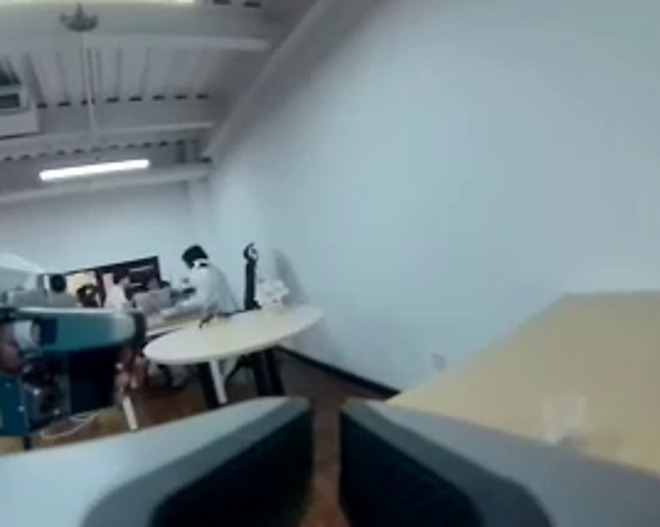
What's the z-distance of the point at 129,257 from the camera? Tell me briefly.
The range from the camera to the point at 129,257 is 515.5 centimetres.
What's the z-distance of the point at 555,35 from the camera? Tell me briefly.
The range from the camera to the point at 555,35 is 105.6 centimetres.
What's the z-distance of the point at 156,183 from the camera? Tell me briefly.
The range from the camera to the point at 156,183 is 533.9 centimetres.
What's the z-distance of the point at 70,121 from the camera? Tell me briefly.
The range from the camera to the point at 70,121 is 334.9 centimetres.
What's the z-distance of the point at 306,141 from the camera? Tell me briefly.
The range from the camera to the point at 306,141 is 267.4 centimetres.
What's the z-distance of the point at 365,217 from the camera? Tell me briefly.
The range from the camera to the point at 365,217 is 227.4 centimetres.
